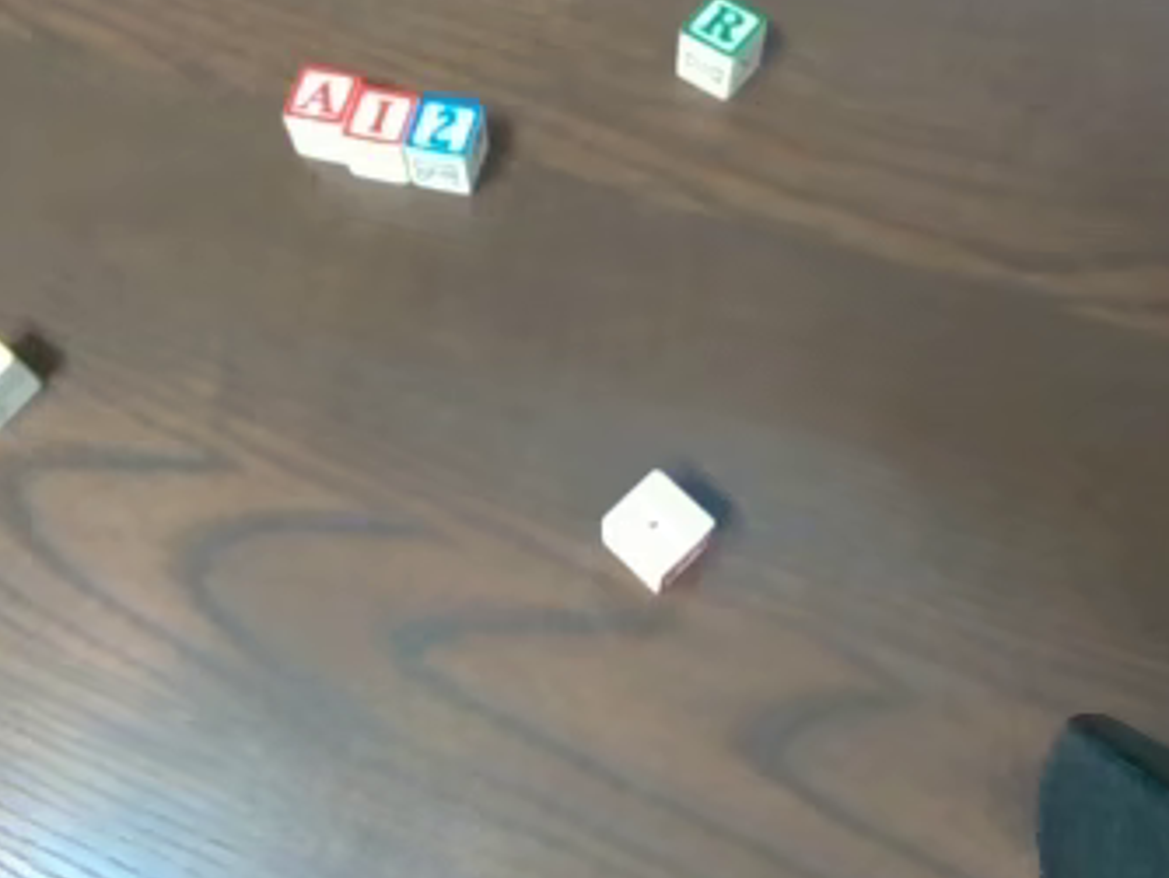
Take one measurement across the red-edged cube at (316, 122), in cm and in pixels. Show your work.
Real span ≈ 4.0 cm
Edges: (309, 154), (329, 69)
Apparent span = sqrt((329 - 309)^2 + (154 - 69)^2) = 87 px
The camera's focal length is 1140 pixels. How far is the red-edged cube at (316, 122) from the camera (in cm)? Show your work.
Distance from the camera = focal length * real span / apparent span = 1140 * 4.0 / 87 = 52.4 cm
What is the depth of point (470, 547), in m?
0.459
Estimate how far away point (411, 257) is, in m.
0.517
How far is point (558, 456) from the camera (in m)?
0.470
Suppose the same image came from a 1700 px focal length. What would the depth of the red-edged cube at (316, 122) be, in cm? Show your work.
Distance from the camera = focal length * real span / apparent span = 1700 * 4.0 / 87 = 78.2 cm
